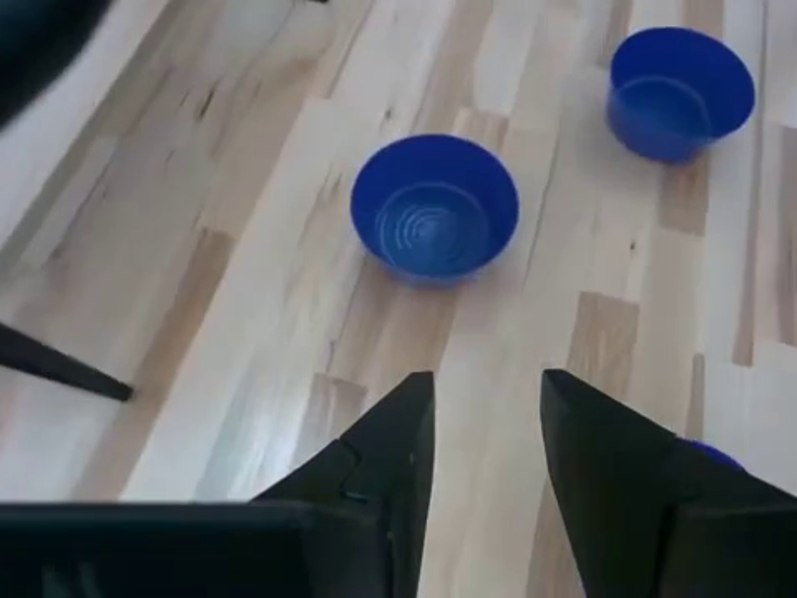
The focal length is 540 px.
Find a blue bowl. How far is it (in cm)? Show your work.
Location: (434, 193)
Opposite edges: (380, 151), (489, 260)
Span in pixels = sqrt((489 - 380)^2 + (260 - 151)^2) = 154 px
Physical span ≈ 11.8 cm
Depth = focal length * physical span / span in pixels = 540 * 11.8 / 154 = 41.4 cm
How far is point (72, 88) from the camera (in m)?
0.474
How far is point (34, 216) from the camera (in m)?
0.423
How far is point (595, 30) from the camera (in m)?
0.532
